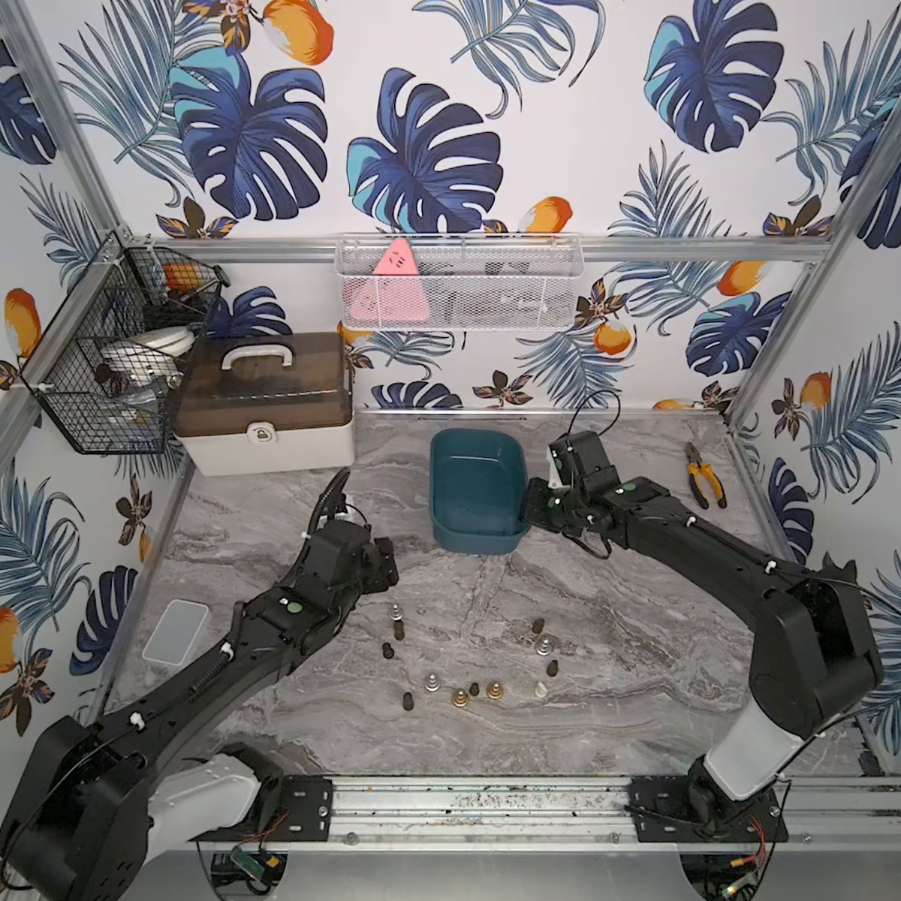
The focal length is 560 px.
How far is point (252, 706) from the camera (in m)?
0.854
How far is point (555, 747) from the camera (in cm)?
81.8
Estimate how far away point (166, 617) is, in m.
0.919
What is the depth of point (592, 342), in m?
1.137
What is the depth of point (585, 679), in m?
0.880
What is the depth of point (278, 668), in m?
0.563
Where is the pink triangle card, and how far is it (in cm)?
(401, 302), 90.0 cm
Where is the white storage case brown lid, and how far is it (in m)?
(267, 403), 1.032 m
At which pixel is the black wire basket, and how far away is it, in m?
(111, 358), 0.816 m
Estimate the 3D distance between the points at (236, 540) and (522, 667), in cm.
55.8
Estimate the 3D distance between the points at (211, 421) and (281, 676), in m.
0.590
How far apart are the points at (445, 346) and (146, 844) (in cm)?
92.7
